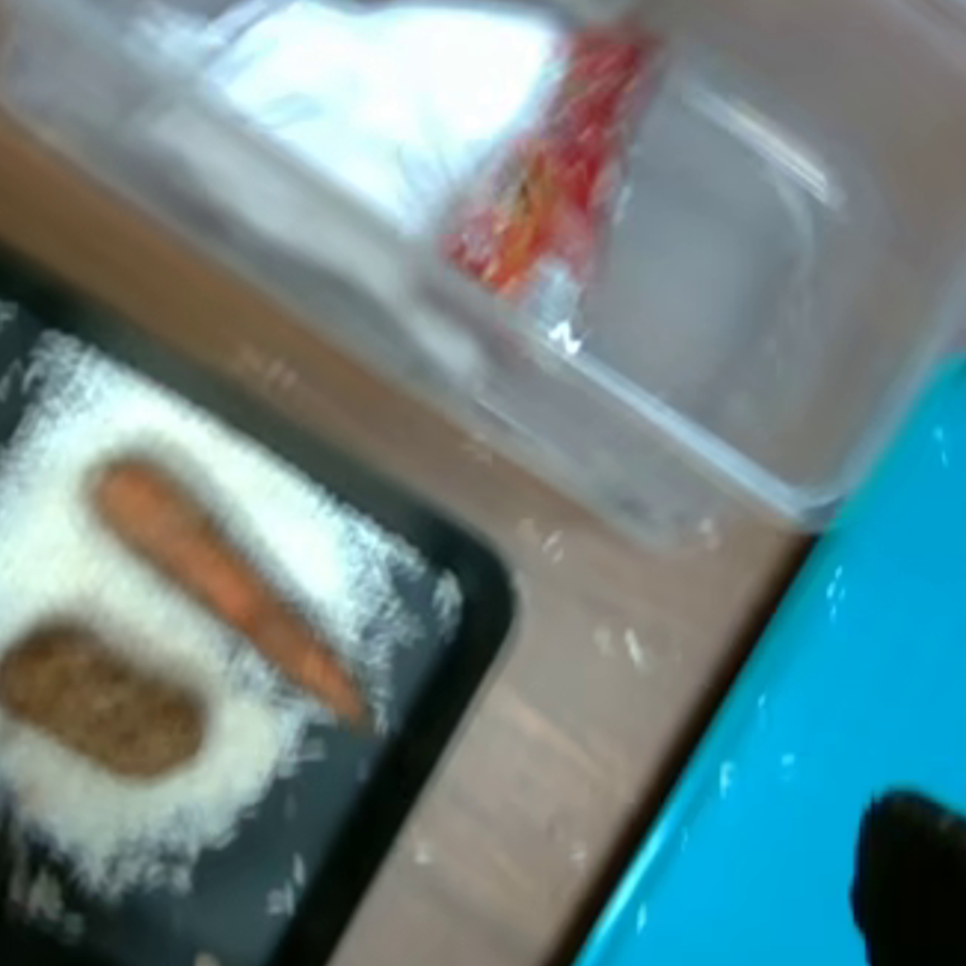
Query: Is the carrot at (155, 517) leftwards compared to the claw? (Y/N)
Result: Y
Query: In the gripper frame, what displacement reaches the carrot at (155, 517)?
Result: 3.1 inches left; 2.9 inches down; 8.0 inches forward
